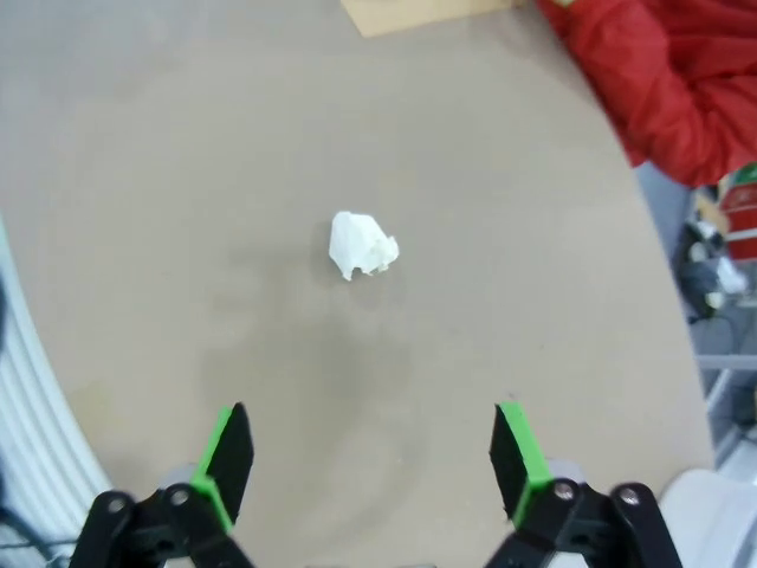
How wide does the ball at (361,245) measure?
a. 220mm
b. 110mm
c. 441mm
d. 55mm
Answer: d
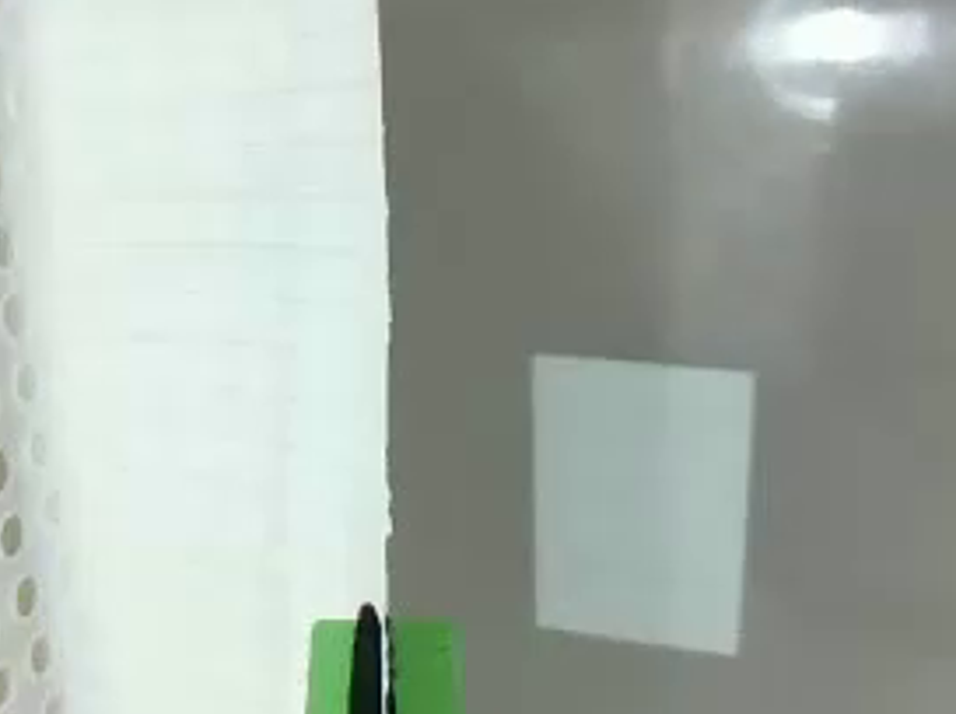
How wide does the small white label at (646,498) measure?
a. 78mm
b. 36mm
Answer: b
